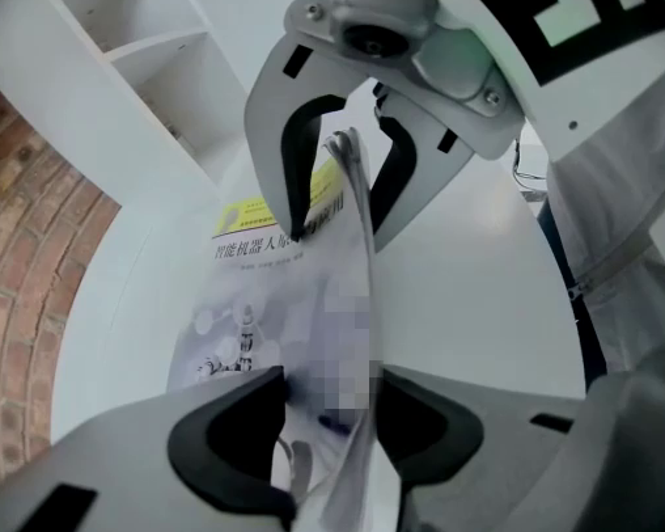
point (507, 249) distance from viewpoint = 10.9 cm
point (258, 168) z-depth = 9.3 cm
which nearer point (216, 171) or point (436, 159) = point (436, 159)
